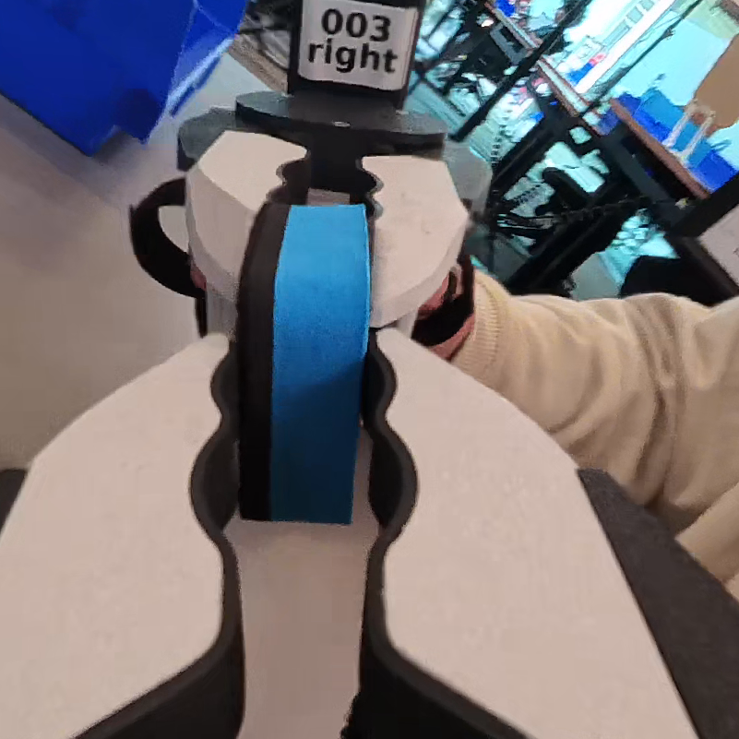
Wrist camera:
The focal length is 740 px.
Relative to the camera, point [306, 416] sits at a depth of 12.3cm.
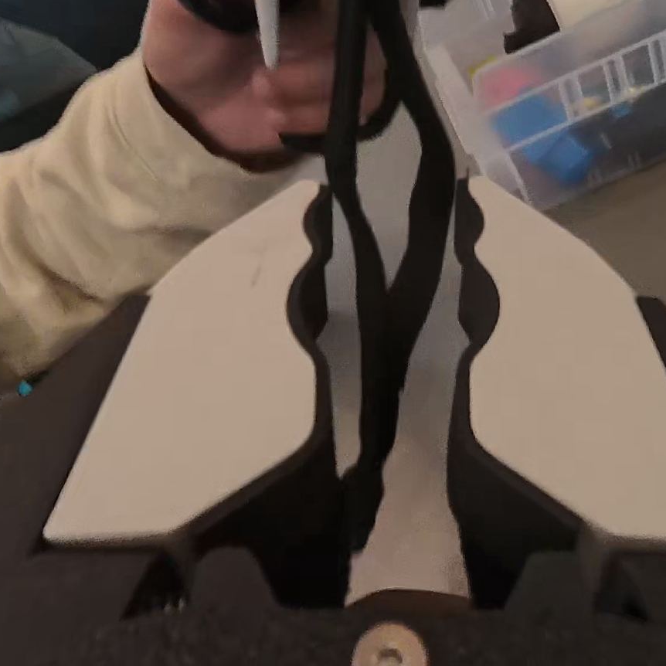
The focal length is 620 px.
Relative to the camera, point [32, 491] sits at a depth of 7.3cm.
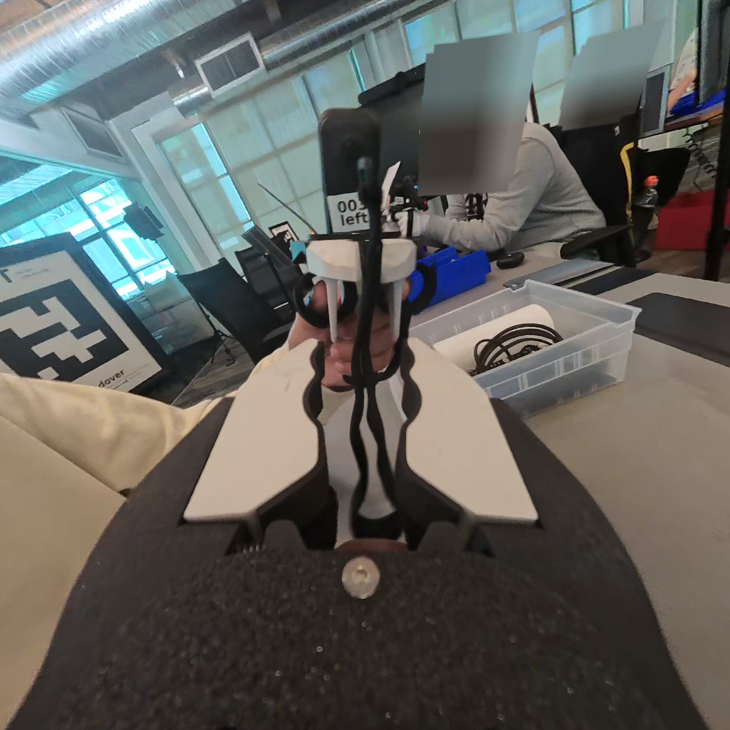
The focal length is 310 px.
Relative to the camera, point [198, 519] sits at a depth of 6.1cm.
